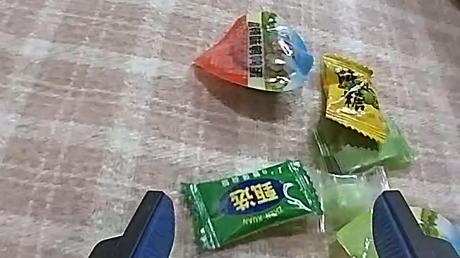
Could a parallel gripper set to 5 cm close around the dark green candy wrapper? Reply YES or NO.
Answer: YES
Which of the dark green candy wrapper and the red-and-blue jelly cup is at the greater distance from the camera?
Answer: red-and-blue jelly cup
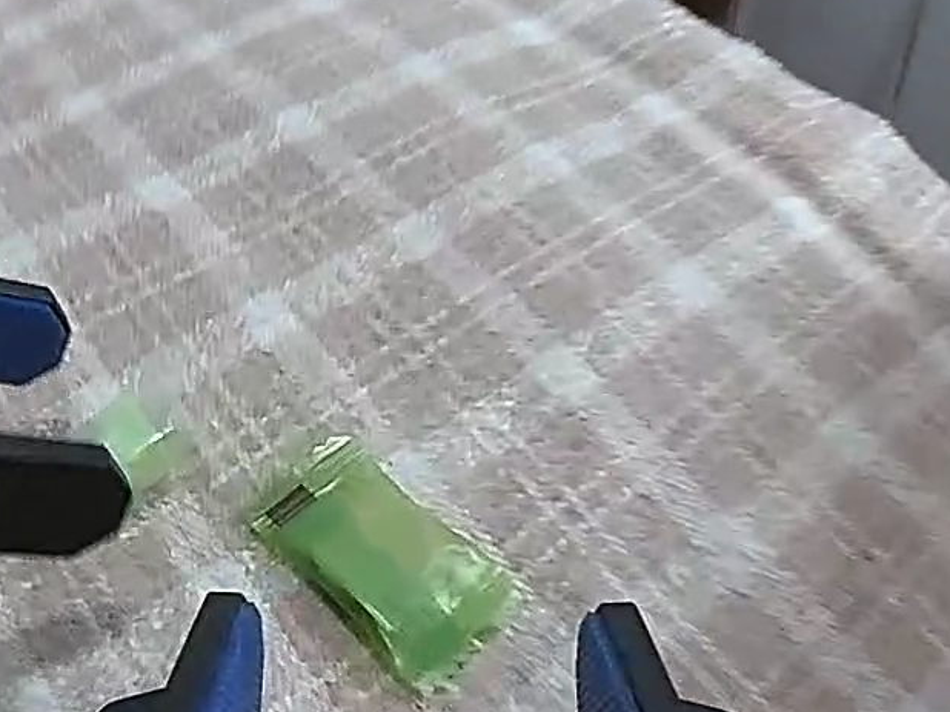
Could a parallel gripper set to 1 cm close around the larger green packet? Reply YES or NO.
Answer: NO
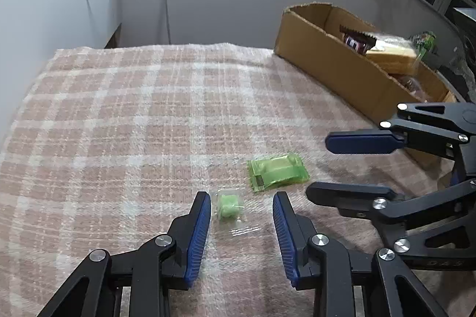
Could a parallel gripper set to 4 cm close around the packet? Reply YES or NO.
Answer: YES
